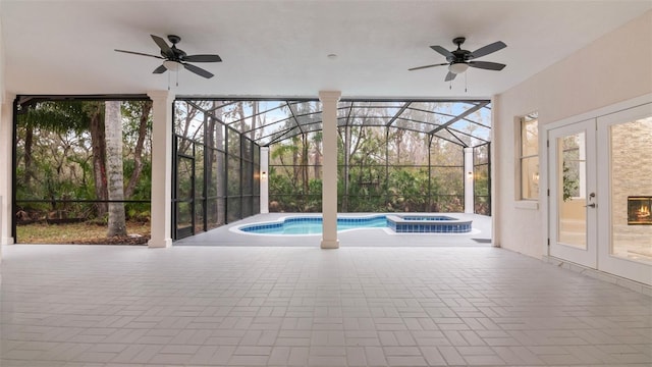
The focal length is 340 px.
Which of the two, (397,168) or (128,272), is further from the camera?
(397,168)

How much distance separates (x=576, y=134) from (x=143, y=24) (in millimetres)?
5692

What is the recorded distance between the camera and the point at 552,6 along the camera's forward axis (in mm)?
3375

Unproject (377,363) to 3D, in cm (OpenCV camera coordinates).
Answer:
(34, 119, 223)

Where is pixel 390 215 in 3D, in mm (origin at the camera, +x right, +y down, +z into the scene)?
(2320, 1151, 12094)

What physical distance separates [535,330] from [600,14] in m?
3.33

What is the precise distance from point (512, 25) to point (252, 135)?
8973 mm

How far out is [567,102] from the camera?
186 inches

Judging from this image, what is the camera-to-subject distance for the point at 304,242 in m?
6.91

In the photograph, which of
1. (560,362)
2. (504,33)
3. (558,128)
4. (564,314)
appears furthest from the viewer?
(558,128)

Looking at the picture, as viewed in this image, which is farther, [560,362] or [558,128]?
[558,128]

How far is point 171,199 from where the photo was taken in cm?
676

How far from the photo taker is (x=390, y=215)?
39.7 ft

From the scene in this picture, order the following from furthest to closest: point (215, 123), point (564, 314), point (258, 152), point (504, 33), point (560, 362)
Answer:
point (258, 152) → point (215, 123) → point (504, 33) → point (564, 314) → point (560, 362)

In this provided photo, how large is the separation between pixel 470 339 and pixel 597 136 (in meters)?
3.41

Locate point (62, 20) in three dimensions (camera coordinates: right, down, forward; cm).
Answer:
(-290, -179, 372)

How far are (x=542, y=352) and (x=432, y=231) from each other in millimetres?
6893

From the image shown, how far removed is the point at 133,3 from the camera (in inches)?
134

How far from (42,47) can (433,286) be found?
576 cm

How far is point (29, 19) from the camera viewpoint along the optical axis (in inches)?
145

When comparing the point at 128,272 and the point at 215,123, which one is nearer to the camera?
the point at 128,272

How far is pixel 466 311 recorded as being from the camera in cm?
313

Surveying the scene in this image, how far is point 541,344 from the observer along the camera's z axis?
8.14 feet
